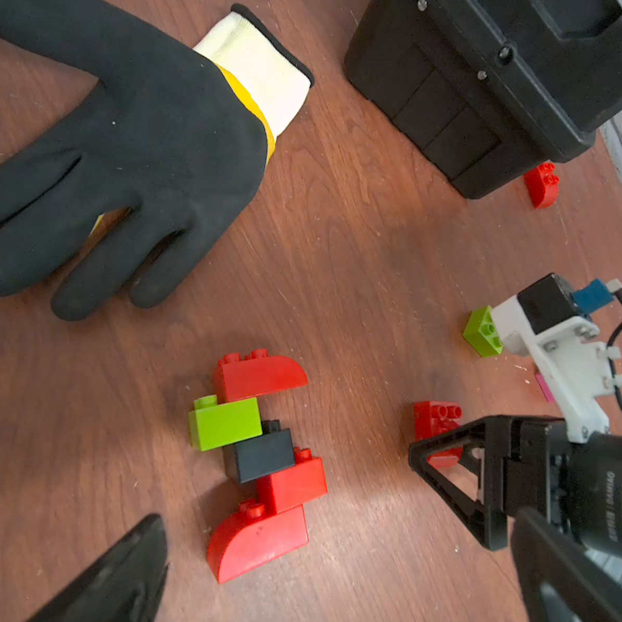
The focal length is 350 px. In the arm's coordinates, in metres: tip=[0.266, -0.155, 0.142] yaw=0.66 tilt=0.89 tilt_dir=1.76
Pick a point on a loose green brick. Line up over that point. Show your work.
Loose green brick: pixel (482, 332)
Where the gripper would land: (247, 481)
Offset right in the picture ≈ 0.209 m
Offset up in the picture ≈ 0.103 m
Picture right, in the arm's axes = (cos(yaw), sin(yaw)) = (cos(0.66), sin(0.66)) = (0.790, 0.613)
Picture up, in the arm's axes = (-sin(yaw), cos(yaw)) = (-0.613, 0.790)
Move = offset right × picture right + offset up × picture up = 0.209 × (0.790, 0.613) + 0.103 × (-0.613, 0.790) = (0.102, 0.209) m
Goal = tip + move = (0.266, -0.155) + (0.102, 0.209) = (0.368, 0.054) m
Distance to move = √(0.102² + 0.209²) = 0.233 m
Lined up to begin with (within 0.02 m)? 0.233 ≥ 0.02, so no
